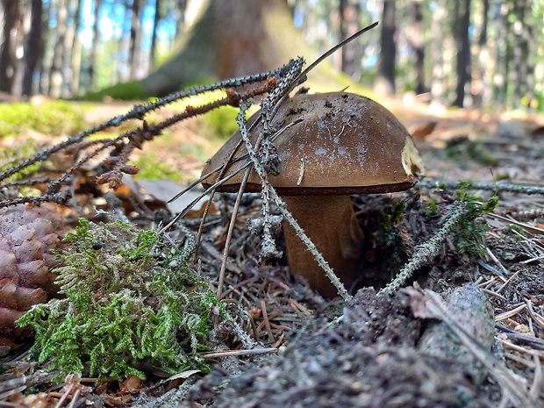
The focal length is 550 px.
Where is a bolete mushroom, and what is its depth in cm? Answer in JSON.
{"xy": [328, 175], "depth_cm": 18.8}
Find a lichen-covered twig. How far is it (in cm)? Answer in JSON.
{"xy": [291, 218], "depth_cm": 18.3}
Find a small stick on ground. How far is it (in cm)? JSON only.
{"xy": [426, 249], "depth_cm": 20.2}
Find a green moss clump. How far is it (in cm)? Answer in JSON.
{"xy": [123, 307], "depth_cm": 17.7}
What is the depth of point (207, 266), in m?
0.245
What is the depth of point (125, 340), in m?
0.172
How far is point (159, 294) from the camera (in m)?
0.186
